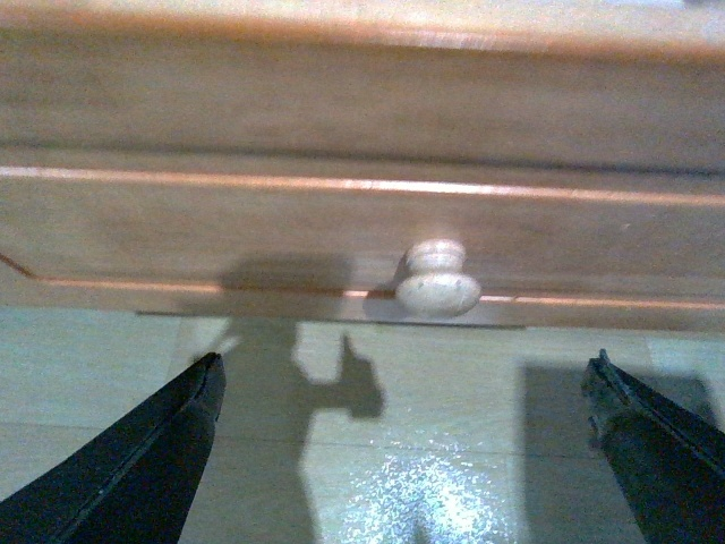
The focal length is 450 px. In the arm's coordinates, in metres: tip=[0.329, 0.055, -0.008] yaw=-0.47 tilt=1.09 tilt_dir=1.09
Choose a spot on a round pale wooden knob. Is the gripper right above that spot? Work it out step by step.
Round pale wooden knob: pixel (438, 280)
Where the gripper would land: (352, 512)
Gap right in the image ~ 0.011 m
Gap up in the image ~ 0.027 m
Image right, in the arm's axes = (cos(yaw), sin(yaw)) = (cos(-0.47), sin(-0.47)) = (0.892, -0.453)
Image up, in the arm's axes = (-sin(yaw), cos(yaw)) = (0.453, 0.892)
Move = gap right * image right + gap up * image up = 0.011 * (0.892, -0.453) + 0.027 * (0.453, 0.892) = (0.022, 0.019) m
New position = tip + move = (0.329, 0.055) + (0.022, 0.019) = (0.351, 0.074) m
Distance to move = sqrt(0.022**2 + 0.019**2) = 0.029 m
Lined up (within 0.02 m)? 0.029 >= 0.02, so no
